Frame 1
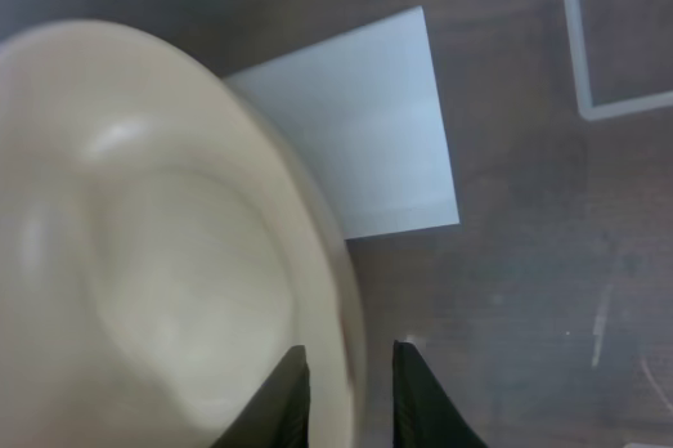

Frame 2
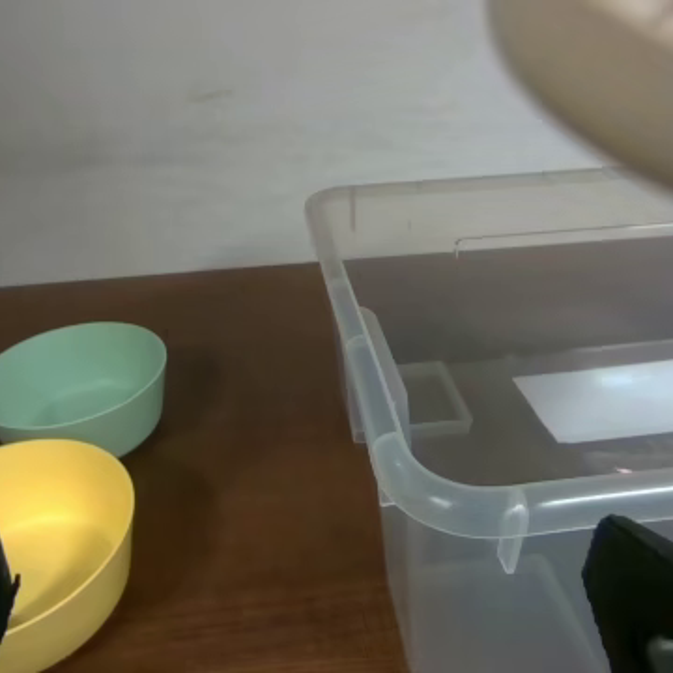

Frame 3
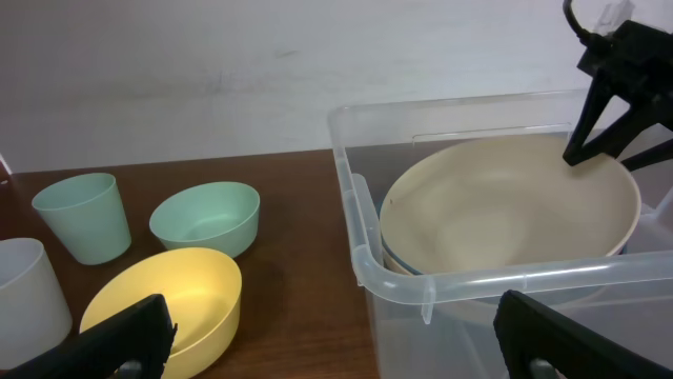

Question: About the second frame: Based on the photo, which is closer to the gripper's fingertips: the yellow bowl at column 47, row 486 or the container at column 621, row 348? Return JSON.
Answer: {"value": "yellow bowl"}

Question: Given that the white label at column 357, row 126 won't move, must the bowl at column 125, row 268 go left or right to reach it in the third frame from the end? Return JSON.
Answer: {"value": "right"}

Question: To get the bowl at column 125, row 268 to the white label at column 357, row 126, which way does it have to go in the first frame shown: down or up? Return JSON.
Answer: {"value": "up"}

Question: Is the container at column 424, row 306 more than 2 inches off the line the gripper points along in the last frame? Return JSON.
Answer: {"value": true}

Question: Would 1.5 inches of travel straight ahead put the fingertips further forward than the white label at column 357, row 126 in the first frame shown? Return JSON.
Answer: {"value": false}

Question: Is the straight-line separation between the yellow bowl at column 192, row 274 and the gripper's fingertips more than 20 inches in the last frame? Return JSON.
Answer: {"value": false}

